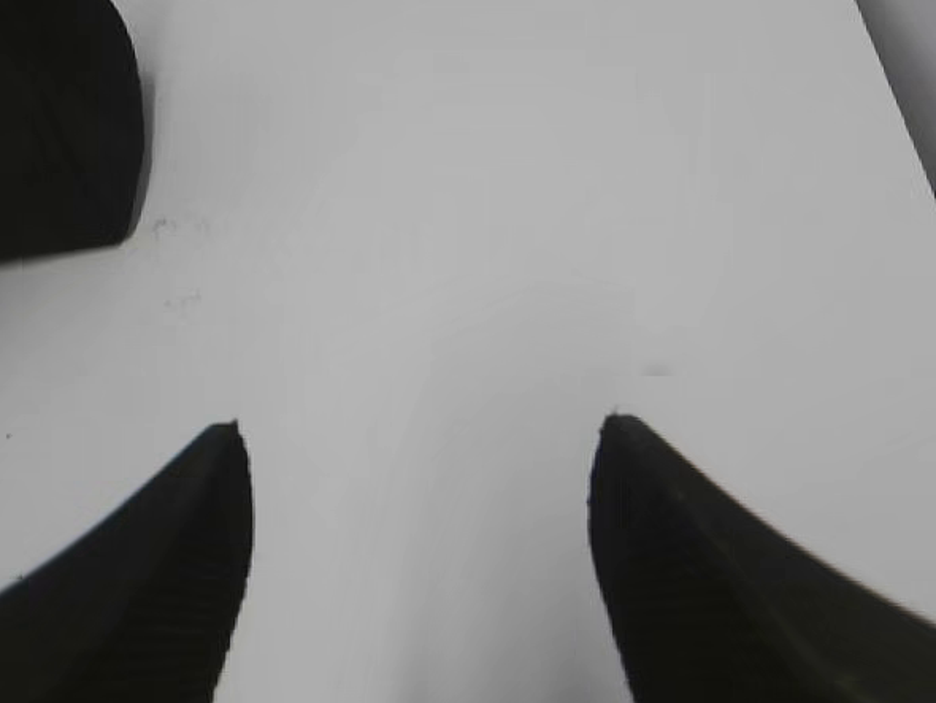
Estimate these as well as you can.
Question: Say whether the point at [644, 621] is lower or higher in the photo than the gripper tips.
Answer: lower

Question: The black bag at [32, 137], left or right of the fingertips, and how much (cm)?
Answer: left by 18.9 centimeters

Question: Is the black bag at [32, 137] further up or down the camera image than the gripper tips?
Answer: up

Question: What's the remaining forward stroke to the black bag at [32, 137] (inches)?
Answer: 11.8 inches

